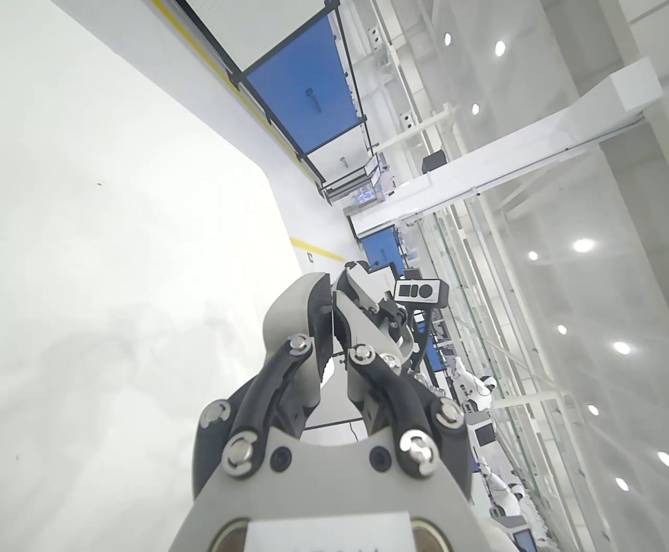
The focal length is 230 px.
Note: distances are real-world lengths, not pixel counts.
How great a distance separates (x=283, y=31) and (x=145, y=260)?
2475mm

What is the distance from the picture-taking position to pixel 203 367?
0.283 metres

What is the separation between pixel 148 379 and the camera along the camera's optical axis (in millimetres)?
225

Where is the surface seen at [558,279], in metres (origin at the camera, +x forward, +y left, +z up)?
(3.101, -3.141, -0.031)

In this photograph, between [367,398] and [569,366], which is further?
[569,366]

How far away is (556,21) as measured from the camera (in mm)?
2144

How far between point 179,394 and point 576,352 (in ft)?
15.508

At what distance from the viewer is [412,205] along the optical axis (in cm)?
303.8

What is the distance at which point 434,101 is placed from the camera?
3.860 metres

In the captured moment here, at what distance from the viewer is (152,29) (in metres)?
1.427

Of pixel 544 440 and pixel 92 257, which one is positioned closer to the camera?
pixel 92 257

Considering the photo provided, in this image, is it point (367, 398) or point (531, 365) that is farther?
point (531, 365)

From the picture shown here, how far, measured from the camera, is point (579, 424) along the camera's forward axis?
11.329 ft

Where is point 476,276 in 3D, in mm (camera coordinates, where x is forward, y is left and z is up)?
(4305, -2838, 23)

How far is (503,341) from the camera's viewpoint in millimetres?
4279

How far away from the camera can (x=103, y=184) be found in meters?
0.238

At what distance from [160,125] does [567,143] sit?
10.899 ft

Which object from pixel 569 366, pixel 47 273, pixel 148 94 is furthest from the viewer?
pixel 569 366

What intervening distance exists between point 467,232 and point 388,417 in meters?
4.980

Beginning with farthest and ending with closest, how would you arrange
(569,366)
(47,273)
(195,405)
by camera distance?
(569,366) → (195,405) → (47,273)

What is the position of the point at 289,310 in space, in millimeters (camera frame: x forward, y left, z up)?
(106, 16, -15)

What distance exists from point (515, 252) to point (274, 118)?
398.2 cm

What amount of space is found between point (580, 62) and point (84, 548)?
3.772m
